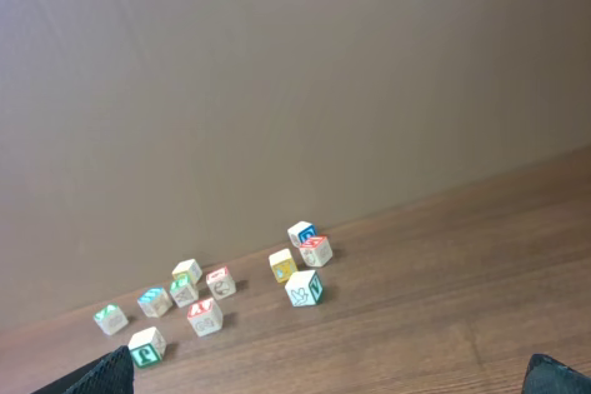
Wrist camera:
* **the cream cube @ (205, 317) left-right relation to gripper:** left
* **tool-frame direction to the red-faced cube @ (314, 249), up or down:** down
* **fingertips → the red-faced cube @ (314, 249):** 44 cm
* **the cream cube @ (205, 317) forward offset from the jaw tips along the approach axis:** 32 cm
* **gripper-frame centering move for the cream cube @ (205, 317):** 15 cm left, 23 cm down
